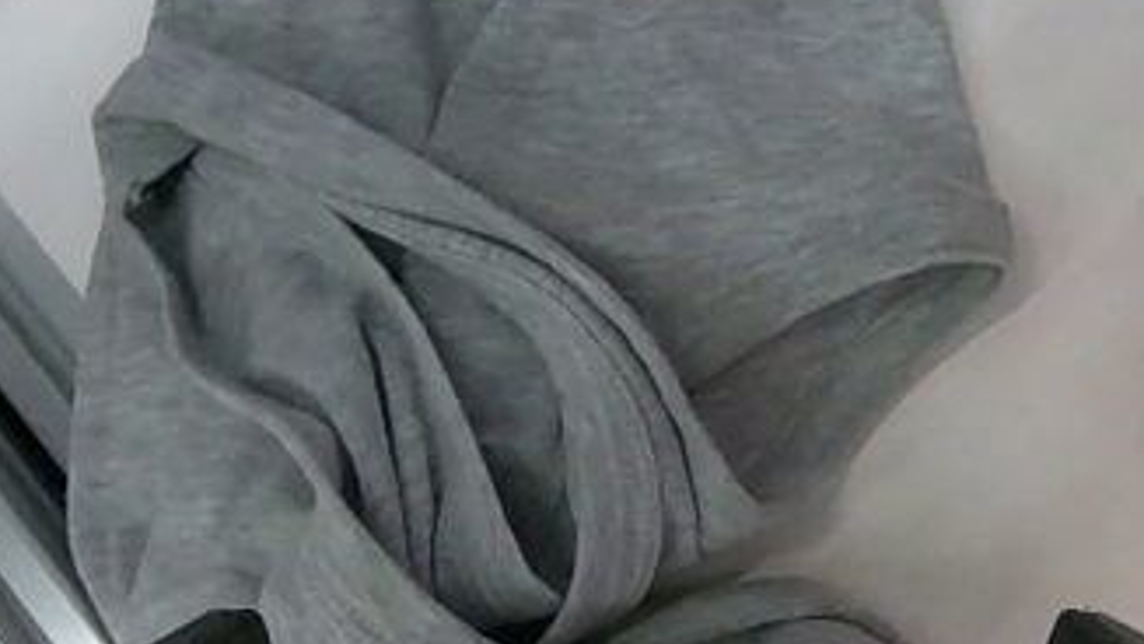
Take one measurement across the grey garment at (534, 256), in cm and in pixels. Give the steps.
Actual size ~ 17.5 cm
Endpoints: (105, 224), (988, 291)
Size in pixels = sqrt((988 - 105)**2 + (291 - 224)**2) = 886 px
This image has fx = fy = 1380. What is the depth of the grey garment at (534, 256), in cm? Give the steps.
Depth = focal length * actual size / size in pixels = 1380 * 17.5 / 886 = 27.3 cm
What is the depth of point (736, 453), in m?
0.27
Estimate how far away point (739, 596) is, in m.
0.25
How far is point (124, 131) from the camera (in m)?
0.28
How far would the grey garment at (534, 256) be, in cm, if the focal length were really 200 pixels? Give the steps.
Depth = focal length * actual size / size in pixels = 200 * 17.5 / 886 = 4.0 cm
